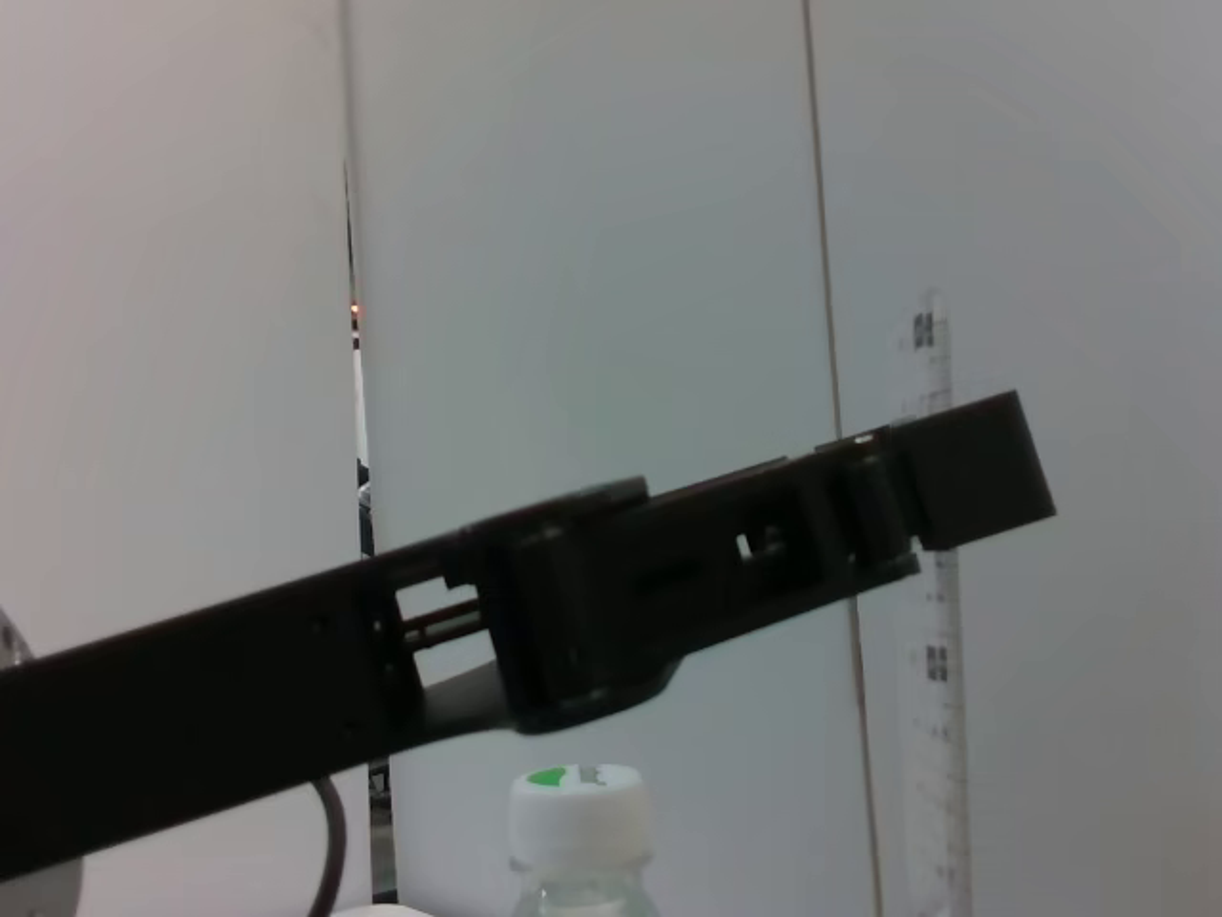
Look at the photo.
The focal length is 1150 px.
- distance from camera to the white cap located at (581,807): 10.0 in
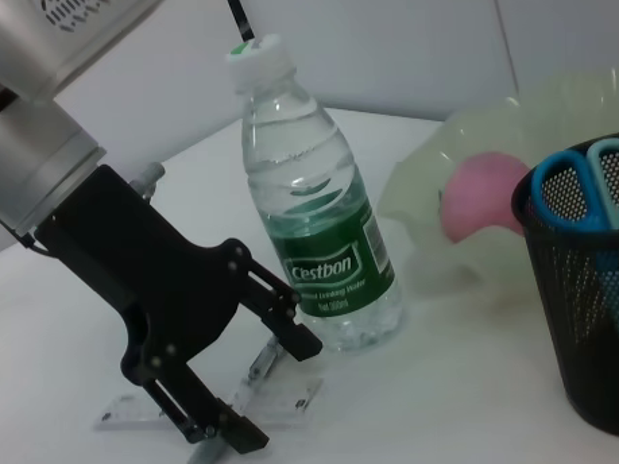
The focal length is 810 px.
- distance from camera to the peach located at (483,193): 18.4 in
